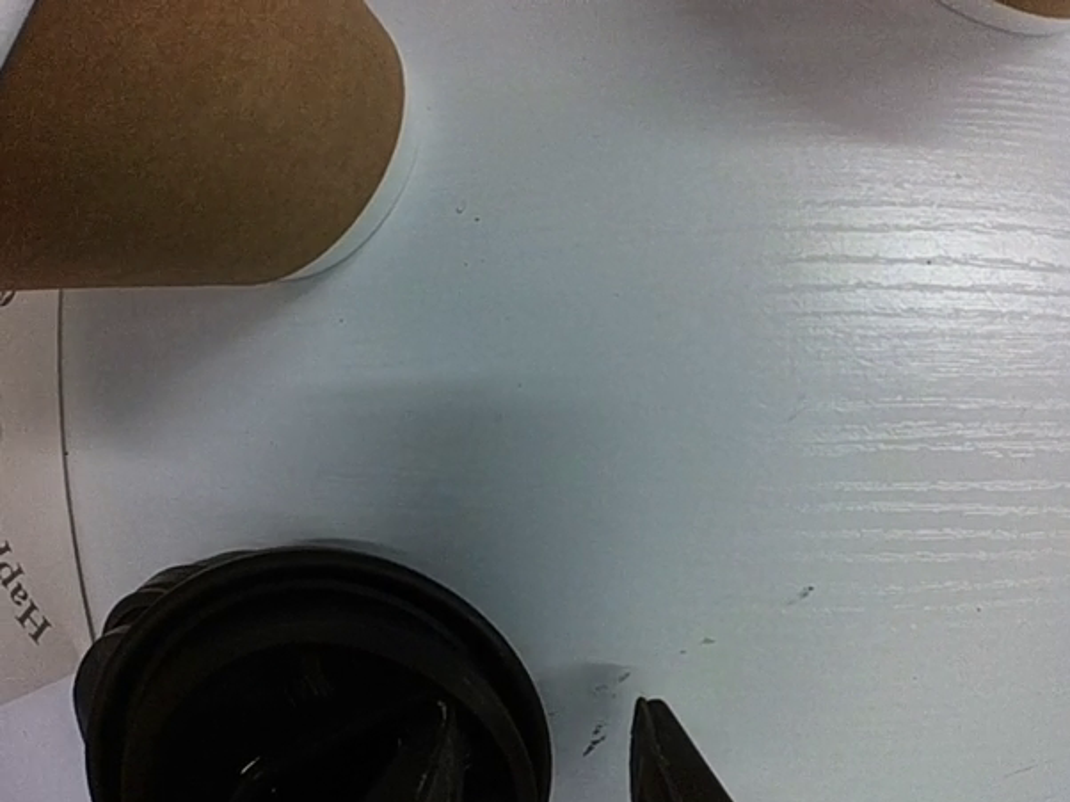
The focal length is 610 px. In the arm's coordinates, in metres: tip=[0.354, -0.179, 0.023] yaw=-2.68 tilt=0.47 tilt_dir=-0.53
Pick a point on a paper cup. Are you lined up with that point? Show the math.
Paper cup: pixel (191, 141)
Where the gripper would land: (580, 675)
Error right in the picture ≈ -0.034 m
Error up in the picture ≈ 0.088 m
Picture right, in the arm's axes = (cos(yaw), sin(yaw)) = (cos(-2.68), sin(-2.68)) = (-0.895, -0.445)
Picture up, in the arm's axes = (-sin(yaw), cos(yaw)) = (0.445, -0.895)
Move = error right * picture right + error up * picture up = -0.034 * (-0.895, -0.445) + 0.088 * (0.445, -0.895) = (0.070, -0.064) m
Goal = tip + move = (0.354, -0.179) + (0.070, -0.064) = (0.424, -0.243) m
Length of the move = sqrt(0.070^2 + (-0.064)^2) = 0.095 m
Lined up (within 0.02 m)? 0.095 >= 0.02, so no
